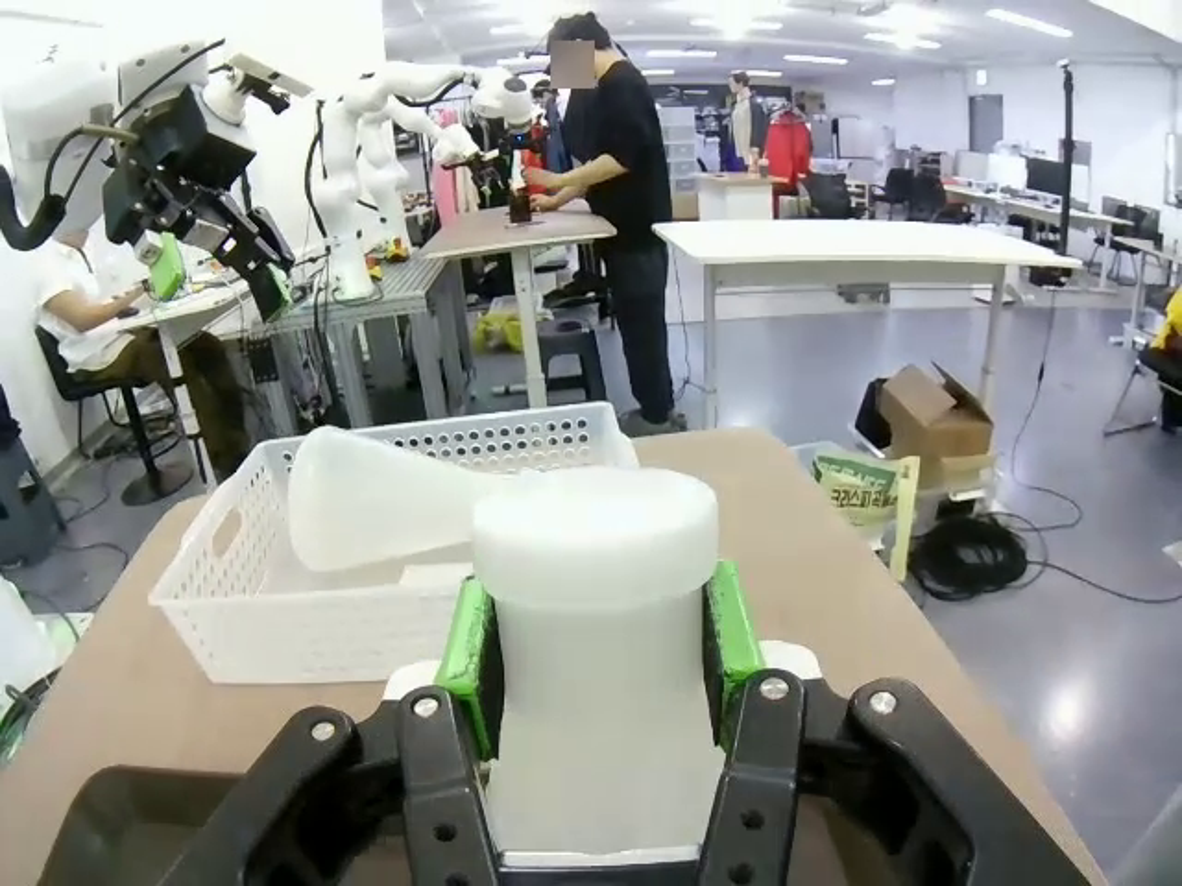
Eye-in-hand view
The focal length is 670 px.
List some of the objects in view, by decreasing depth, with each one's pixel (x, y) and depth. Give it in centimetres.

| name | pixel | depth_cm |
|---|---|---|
| black office chair | [896, 191] | 588.7 |
| black office chair | [929, 200] | 571.2 |
| computer monitor | [1003, 170] | 534.4 |
| black office chair | [830, 198] | 506.6 |
| computer monitor | [1044, 176] | 496.0 |
| white table | [1031, 209] | 490.4 |
| white table | [728, 194] | 482.3 |
| black office chair | [1136, 215] | 431.2 |
| white table | [1134, 335] | 333.7 |
| black stool | [562, 336] | 256.3 |
| black office chair | [157, 482] | 253.7 |
| white table | [488, 231] | 217.1 |
| black stool | [32, 521] | 210.1 |
| white table | [178, 322] | 202.1 |
| cardboard box | [939, 421] | 175.3 |
| white table | [735, 257] | 147.9 |
| white plastic basket | [237, 593] | 41.3 |
| dark brown tray | [126, 826] | 24.8 |

